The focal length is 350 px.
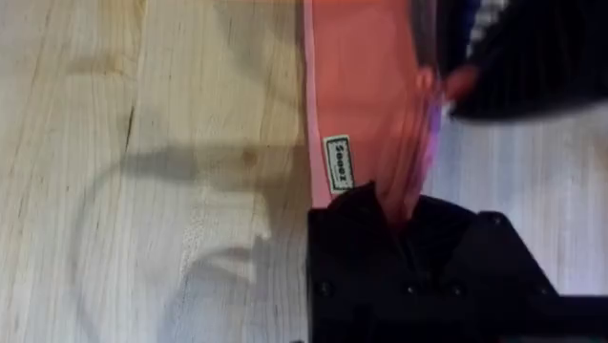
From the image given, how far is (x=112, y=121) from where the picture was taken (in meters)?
0.24

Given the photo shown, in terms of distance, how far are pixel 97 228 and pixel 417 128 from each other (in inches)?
8.49

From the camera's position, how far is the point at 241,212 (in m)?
0.25

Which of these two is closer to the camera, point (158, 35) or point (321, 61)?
point (321, 61)

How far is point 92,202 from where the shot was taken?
23.7 cm

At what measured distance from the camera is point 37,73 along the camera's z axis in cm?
24.0

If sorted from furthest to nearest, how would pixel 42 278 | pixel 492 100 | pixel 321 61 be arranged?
pixel 42 278 → pixel 321 61 → pixel 492 100

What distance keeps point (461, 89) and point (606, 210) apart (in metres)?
0.23

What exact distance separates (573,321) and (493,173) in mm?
198

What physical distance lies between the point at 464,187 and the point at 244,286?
0.611 ft

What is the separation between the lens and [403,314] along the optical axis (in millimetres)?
106

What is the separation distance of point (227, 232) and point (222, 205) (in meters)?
0.02

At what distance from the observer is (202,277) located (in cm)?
24.3

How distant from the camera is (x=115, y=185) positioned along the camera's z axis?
0.24 m

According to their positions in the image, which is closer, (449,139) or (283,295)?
(283,295)

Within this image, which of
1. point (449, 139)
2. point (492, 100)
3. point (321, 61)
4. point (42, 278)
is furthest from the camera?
point (449, 139)

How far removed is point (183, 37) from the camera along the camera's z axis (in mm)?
257

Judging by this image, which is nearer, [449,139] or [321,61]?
[321,61]

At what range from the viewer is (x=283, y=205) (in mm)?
256

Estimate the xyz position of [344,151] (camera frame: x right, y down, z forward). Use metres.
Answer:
(0.023, -0.011, 0.199)

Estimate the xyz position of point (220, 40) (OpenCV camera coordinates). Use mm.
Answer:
(-63, -98, 260)

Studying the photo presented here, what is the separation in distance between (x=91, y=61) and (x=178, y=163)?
0.10 metres

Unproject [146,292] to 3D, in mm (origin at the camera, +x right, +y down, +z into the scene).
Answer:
(-108, 83, 237)
